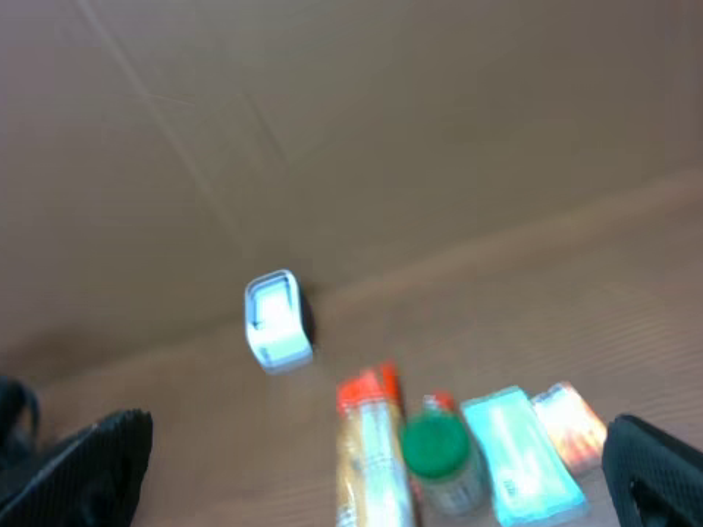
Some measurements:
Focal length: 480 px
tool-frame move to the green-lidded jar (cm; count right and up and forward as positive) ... +5.3, -26.3, +25.2
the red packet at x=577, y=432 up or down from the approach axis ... down
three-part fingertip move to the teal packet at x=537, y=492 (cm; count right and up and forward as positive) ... +14.4, -30.0, +23.6
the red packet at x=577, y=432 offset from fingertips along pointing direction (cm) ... 27.5
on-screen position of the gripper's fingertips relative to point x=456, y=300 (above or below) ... below
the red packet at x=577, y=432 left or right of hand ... right
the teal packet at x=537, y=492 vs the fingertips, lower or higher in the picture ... lower
